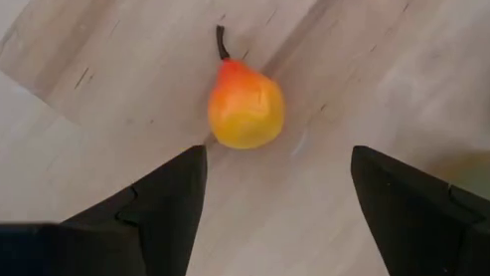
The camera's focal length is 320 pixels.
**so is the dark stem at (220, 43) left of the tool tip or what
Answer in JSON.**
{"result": true}

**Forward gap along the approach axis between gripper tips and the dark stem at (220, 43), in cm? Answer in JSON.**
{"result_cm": 4.3}

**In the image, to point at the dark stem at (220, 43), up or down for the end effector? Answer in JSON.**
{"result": "up"}

